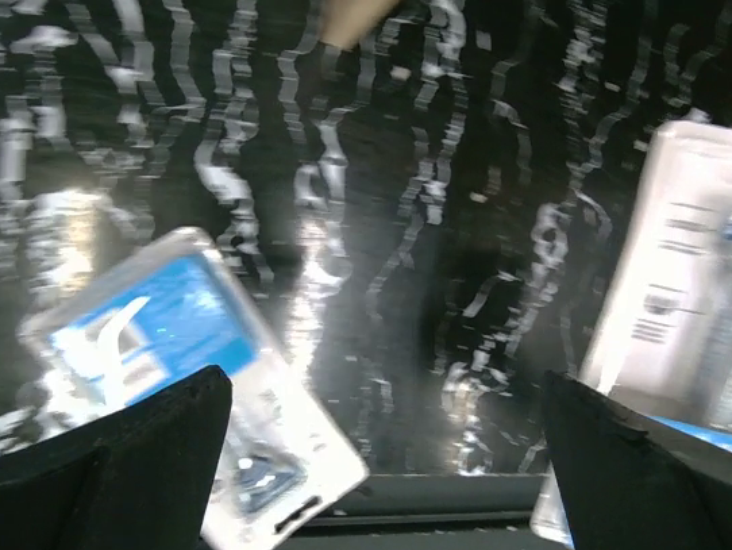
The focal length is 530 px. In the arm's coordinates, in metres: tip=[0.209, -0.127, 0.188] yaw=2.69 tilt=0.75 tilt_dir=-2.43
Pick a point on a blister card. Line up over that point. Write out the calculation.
Blister card: pixel (169, 314)
Going straight down, the gripper lands at: (287, 289)
Offset right in the picture ≈ -0.065 m
Offset up in the picture ≈ -0.008 m
Picture right, in the arm's axes = (cos(yaw), sin(yaw)) = (cos(2.69), sin(2.69)) = (-0.900, 0.436)
Picture up, in the arm's axes = (-sin(yaw), cos(yaw)) = (-0.436, -0.900)
Move = offset right × picture right + offset up × picture up = -0.065 × (-0.900, 0.436) + (-0.008) × (-0.436, -0.900) = (0.062, -0.021) m
Goal = tip + move = (0.209, -0.127) + (0.062, -0.021) = (0.271, -0.148) m
Distance to move = √(0.062² + (-0.021)²) = 0.065 m
Lined up before moving (within 0.02 m)? 0.065 ≥ 0.02, so no
